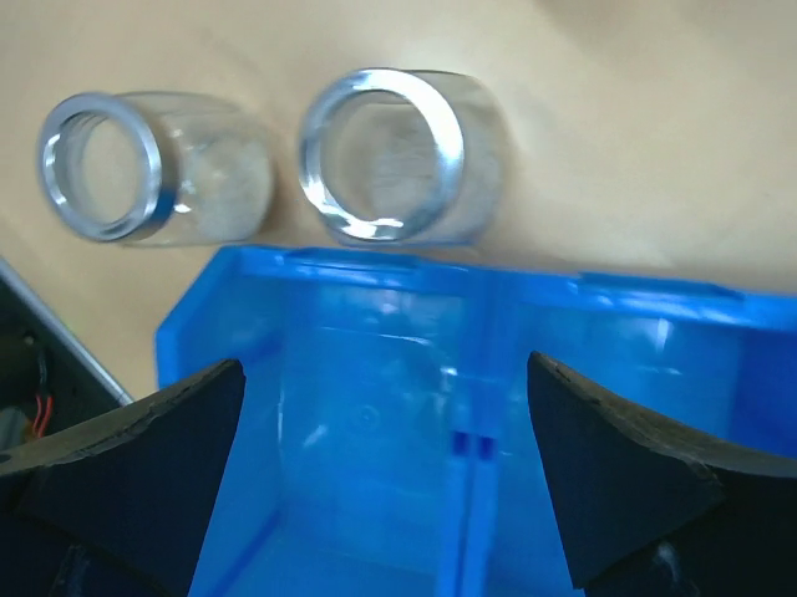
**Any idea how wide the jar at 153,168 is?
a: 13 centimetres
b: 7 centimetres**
b

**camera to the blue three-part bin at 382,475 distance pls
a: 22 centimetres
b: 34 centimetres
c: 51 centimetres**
b

